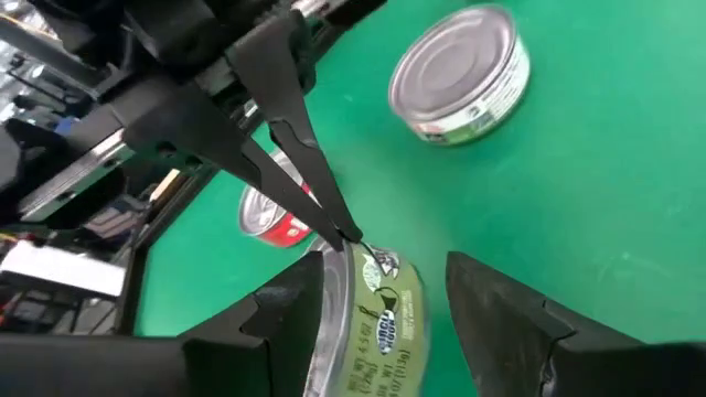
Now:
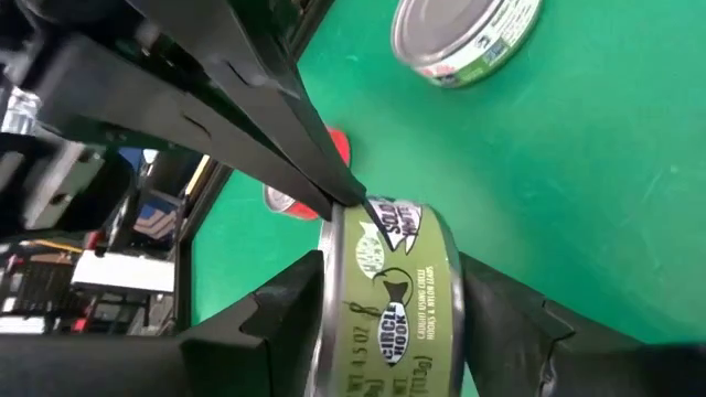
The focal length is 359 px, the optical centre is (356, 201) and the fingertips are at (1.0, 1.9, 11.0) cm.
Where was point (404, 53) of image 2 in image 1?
[398, 106]
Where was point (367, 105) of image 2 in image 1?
[355, 144]
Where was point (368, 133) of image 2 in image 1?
[352, 171]
